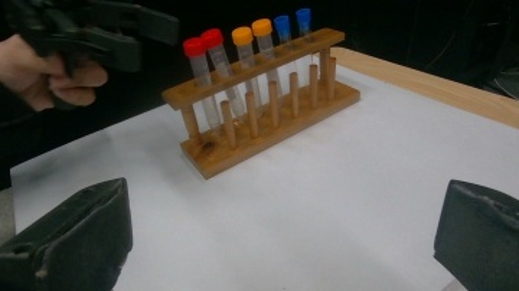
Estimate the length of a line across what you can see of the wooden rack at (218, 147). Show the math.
Real size ≈ 19.6 cm
Opposite edges: (189, 133), (335, 74)
Size in the image = √((335 - 189)² + (133 - 74)²) = 157 px
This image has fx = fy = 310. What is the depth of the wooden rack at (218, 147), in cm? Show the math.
Distance from the camera = focal length × real size / size in the image = 310 × 19.6 / 157 = 38.7 cm
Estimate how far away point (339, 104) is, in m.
0.407
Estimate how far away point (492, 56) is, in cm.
135.3
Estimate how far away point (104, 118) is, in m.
0.498
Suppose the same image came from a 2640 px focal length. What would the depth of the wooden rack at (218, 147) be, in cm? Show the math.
Distance from the camera = focal length × real size / size in the image = 2640 × 19.6 / 157 = 329.6 cm
